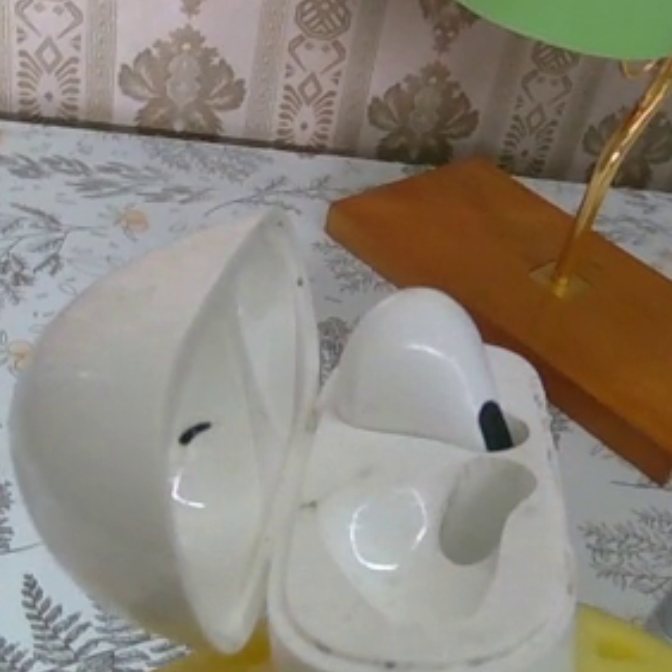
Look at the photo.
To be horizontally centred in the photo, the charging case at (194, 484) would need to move right.
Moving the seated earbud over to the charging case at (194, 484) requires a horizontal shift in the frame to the left.
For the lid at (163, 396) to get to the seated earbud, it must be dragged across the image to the right.
